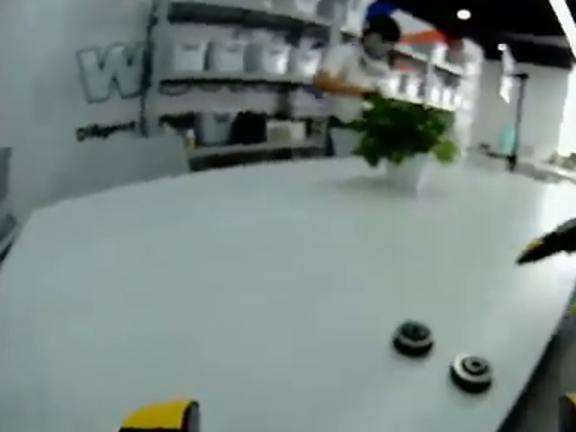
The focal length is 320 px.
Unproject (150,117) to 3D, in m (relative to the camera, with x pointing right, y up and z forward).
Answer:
(-1.059, 0.737, 2.194)

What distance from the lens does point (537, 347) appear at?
10.25 inches

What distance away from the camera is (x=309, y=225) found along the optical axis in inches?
28.79

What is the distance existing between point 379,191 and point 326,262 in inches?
20.61

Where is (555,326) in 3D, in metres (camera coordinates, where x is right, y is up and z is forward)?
(0.329, -0.136, 0.283)

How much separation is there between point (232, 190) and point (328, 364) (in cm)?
93.1

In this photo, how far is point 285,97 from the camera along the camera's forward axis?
2589 millimetres

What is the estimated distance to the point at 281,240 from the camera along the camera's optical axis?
0.660 meters

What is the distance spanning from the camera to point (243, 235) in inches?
27.91

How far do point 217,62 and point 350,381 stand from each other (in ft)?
7.541

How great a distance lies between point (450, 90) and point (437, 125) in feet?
9.851

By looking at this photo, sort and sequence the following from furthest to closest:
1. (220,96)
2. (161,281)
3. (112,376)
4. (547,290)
(220,96) → (161,281) → (547,290) → (112,376)

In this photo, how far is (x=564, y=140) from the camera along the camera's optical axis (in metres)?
3.518

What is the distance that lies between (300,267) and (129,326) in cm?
29.5

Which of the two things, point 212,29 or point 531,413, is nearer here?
point 531,413

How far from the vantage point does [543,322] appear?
29.8cm

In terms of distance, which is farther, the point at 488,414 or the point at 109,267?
the point at 109,267

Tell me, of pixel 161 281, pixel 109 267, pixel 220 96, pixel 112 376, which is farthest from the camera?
pixel 220 96

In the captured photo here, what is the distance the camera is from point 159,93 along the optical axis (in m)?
2.203

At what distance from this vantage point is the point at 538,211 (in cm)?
71.4

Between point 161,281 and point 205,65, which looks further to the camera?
point 205,65

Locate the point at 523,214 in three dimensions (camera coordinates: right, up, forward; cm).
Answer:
(62.1, 2.0, 69.6)

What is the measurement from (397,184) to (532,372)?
87.9 cm
